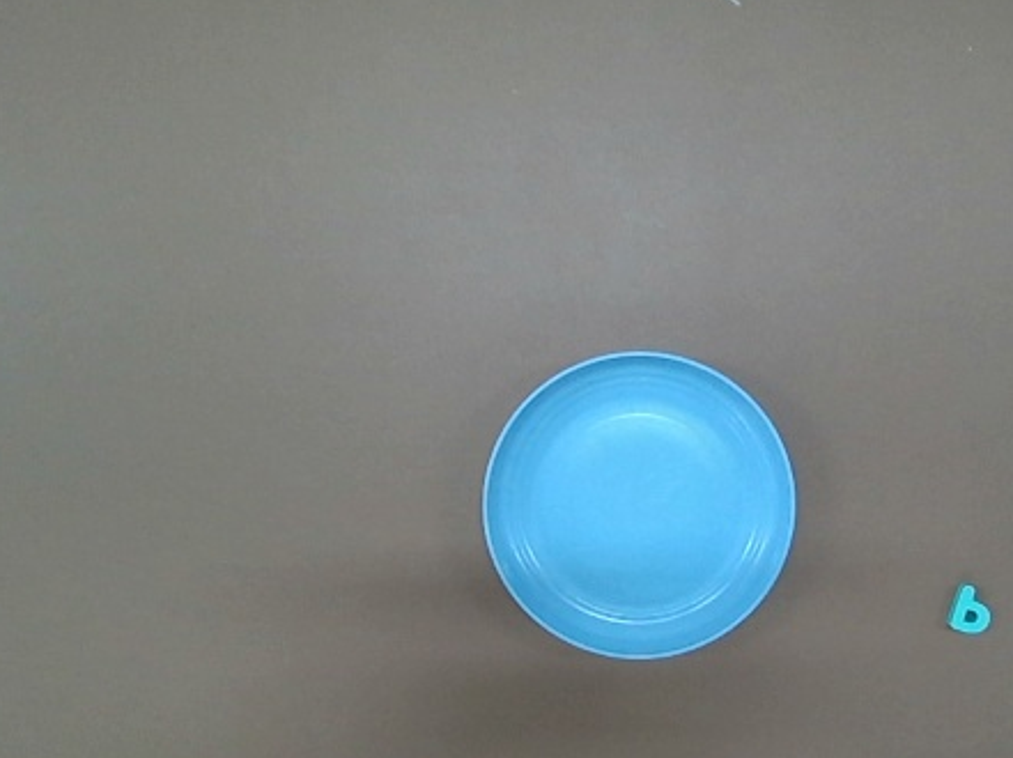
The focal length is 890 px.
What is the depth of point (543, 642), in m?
0.600
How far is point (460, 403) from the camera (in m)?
0.576
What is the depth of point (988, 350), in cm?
57.6
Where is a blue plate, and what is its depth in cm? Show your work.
Pixel: (642, 494)
Edges: (483, 505), (793, 505)
Span in the image = 793 - 483 = 310 px
Physical span ≈ 19.6 cm
Depth = focal length * physical span / span in the image = 890 * 19.6 / 310 = 56.3 cm
